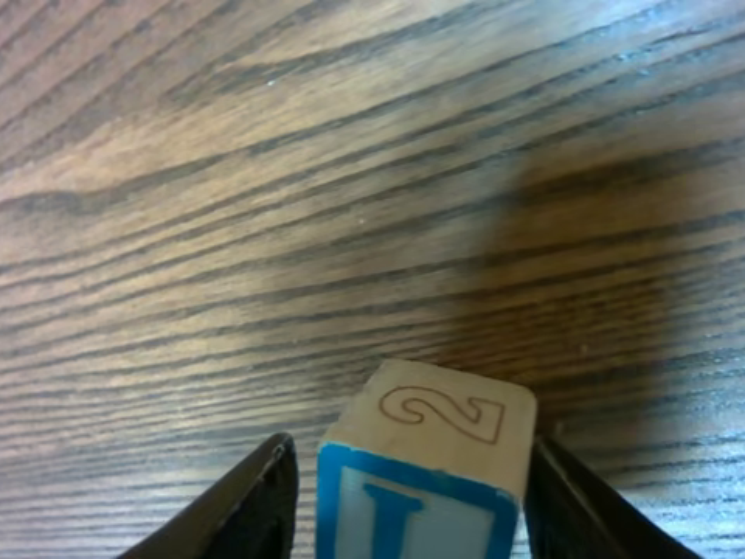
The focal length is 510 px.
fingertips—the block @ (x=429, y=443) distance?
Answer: roughly 2.5 centimeters
